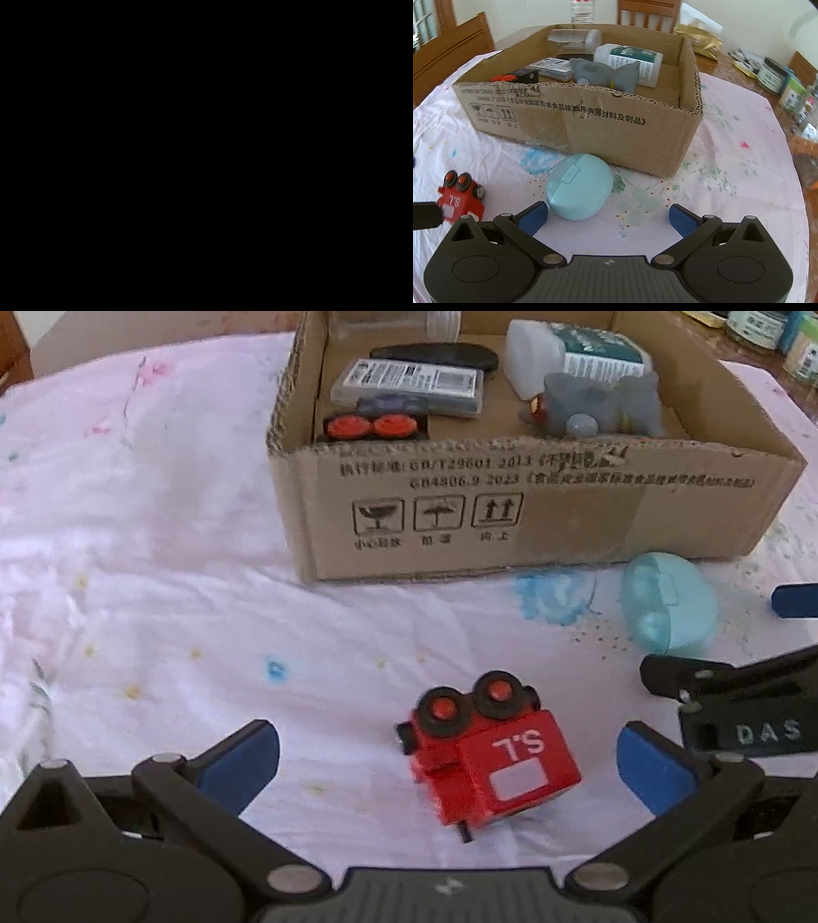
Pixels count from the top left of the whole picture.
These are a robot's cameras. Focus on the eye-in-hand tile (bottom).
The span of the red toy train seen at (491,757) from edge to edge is 0.051 m.
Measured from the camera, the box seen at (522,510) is 0.209 m away.
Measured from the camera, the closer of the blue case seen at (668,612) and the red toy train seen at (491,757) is the red toy train.
